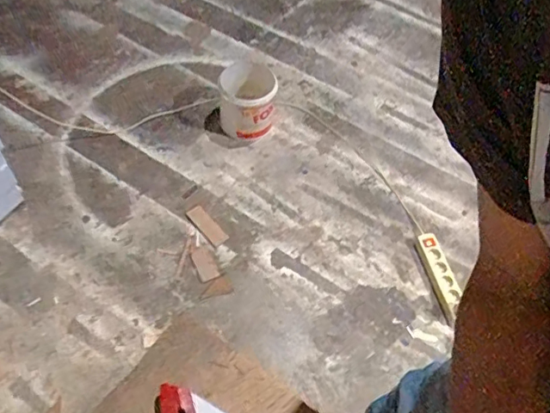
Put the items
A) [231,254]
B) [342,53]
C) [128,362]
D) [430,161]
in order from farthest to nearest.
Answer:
[342,53] → [430,161] → [231,254] → [128,362]

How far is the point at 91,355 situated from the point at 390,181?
3.492ft

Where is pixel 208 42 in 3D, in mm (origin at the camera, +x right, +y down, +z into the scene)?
(-312, -773, 2454)

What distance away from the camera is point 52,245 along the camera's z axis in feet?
5.62

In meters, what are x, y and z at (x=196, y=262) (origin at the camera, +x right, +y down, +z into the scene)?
(-0.238, 0.172, 1.595)

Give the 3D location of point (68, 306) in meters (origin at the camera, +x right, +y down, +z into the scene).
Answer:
(-0.606, 0.294, 1.540)

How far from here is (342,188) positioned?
1.75 meters

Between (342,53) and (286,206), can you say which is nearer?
(286,206)

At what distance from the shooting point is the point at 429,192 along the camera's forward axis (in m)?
1.72

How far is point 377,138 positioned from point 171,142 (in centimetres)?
77.8

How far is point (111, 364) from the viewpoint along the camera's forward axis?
1.39 m

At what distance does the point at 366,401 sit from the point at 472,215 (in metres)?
0.70

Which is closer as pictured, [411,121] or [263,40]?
[411,121]

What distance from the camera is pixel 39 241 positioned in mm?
1729

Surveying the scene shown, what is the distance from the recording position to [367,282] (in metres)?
1.53

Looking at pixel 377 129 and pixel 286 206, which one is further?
pixel 377 129

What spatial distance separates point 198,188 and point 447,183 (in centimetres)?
84.3

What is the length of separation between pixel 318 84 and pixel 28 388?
1.43 meters

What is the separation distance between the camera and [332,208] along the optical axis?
1699mm

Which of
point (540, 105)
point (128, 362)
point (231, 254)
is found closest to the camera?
point (540, 105)

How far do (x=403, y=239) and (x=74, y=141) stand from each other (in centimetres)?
137.9

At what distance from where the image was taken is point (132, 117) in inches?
84.60

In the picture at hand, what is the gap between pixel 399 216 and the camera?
1674 mm
